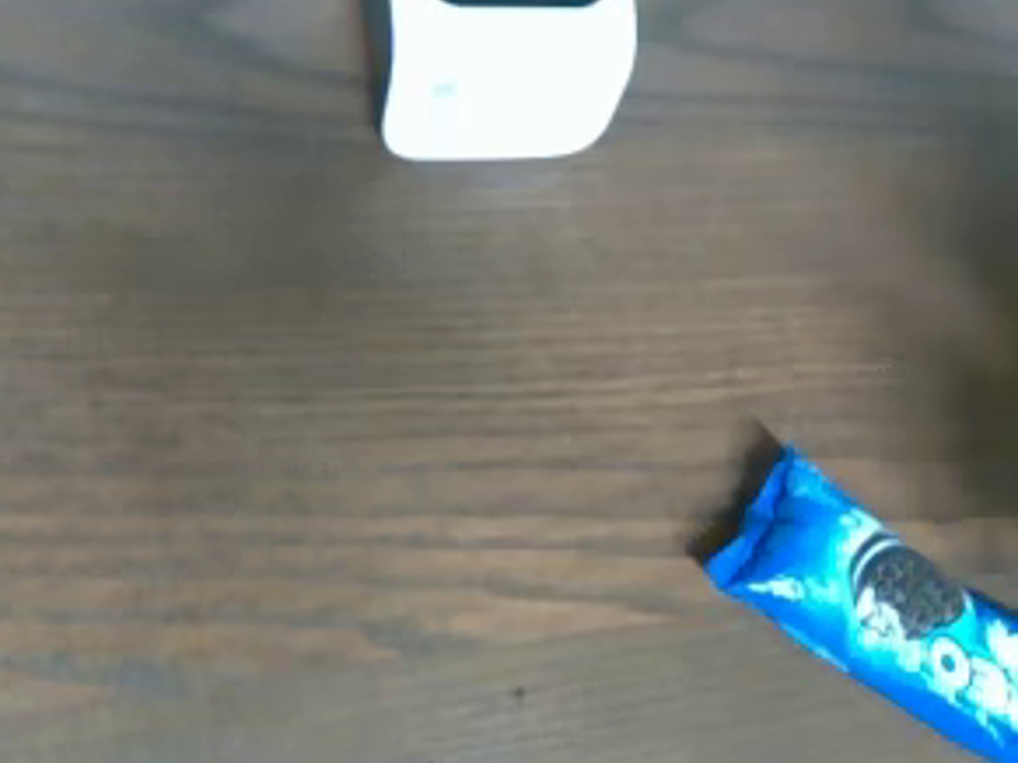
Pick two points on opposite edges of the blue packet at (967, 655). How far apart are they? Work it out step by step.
Actual size ≈ 4.5 cm
Opposite edges: (925, 720), (1000, 606)
Size in the image = √((1000 - 925)² + (720 - 606)²) = 136 px
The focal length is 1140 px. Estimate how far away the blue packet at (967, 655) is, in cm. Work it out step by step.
Distance from the camera = focal length · actual size / size in the image = 1140 · 4.5 / 136 = 37.7 cm
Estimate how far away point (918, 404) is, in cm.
45.2
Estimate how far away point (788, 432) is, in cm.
43.3
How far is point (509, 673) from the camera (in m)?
0.38
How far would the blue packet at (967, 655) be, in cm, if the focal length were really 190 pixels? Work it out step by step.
Distance from the camera = focal length · actual size / size in the image = 190 · 4.5 / 136 = 6.3 cm
